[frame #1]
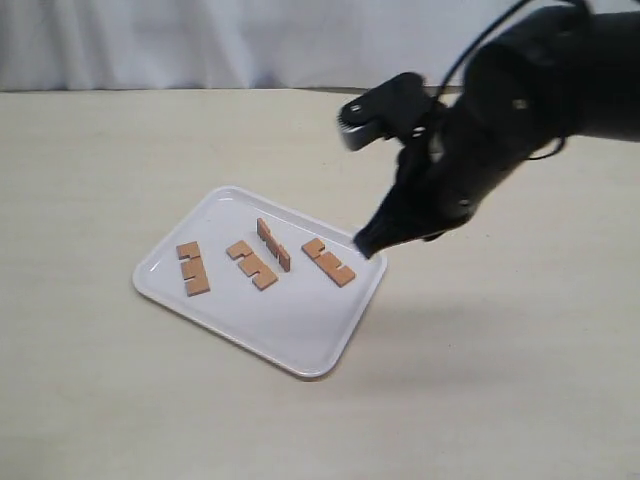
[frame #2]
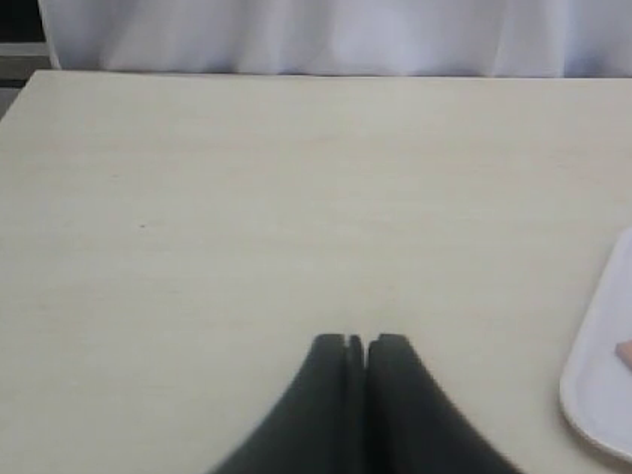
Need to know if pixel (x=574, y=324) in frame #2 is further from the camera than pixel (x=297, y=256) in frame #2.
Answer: no
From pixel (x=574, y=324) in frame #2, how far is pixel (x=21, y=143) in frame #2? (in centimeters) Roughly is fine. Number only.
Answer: 42
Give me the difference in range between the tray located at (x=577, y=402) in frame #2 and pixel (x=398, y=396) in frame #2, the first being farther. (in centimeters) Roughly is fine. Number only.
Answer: 24
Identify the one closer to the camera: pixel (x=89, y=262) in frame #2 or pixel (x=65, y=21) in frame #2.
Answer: pixel (x=89, y=262) in frame #2
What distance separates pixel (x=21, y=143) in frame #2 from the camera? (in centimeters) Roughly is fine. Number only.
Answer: 58
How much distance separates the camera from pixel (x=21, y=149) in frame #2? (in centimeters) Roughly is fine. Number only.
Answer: 57
